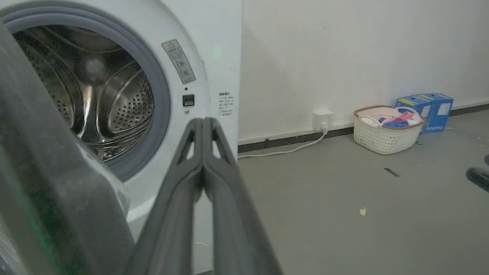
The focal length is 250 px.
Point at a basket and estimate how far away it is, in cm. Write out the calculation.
Location: (386, 140)
Edge pixels: (355, 119), (415, 140)
Size in pixels = sqrt((415 - 355)**2 + (140 - 119)**2) = 64 px
Actual size ~ 29.9 cm
Depth = focal length * actual size / size in pixels = 250 * 29.9 / 64 = 116.8 cm
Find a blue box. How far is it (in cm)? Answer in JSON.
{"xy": [432, 103], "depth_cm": 128.7}
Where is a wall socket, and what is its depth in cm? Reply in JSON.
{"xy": [323, 115], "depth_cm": 122.2}
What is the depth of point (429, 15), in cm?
122.0
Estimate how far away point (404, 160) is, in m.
1.128
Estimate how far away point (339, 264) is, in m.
0.677
